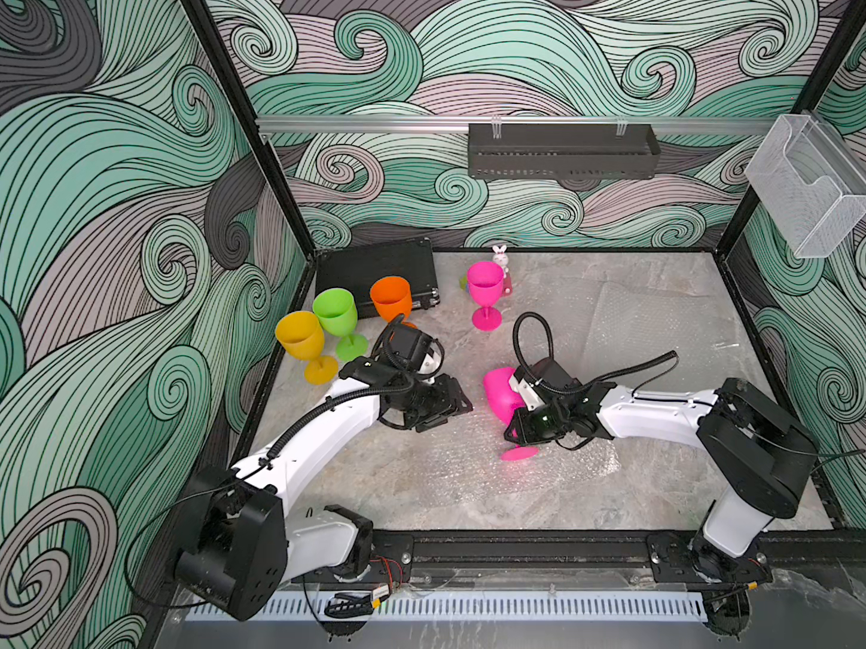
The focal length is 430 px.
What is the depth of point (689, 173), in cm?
108.8
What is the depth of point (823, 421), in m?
0.904
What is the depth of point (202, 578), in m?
0.409
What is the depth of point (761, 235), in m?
1.110
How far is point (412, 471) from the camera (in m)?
0.847
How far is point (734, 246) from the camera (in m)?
1.226
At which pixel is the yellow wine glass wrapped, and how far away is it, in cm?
(300, 333), 86.1 cm
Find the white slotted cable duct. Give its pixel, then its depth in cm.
(401, 607), 70.7 cm
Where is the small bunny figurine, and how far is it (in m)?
(499, 256), 1.120 m
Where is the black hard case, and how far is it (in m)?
(347, 268), 1.262 m
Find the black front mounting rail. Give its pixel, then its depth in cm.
(853, 550), 74.4 cm
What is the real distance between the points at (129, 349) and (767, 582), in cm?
108.8
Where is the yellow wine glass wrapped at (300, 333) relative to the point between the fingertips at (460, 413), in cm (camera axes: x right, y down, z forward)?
-32.1, -14.7, 4.1
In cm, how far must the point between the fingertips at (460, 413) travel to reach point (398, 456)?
17.0
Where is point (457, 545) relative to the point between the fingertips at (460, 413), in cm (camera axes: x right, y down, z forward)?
-0.3, 22.3, -4.4
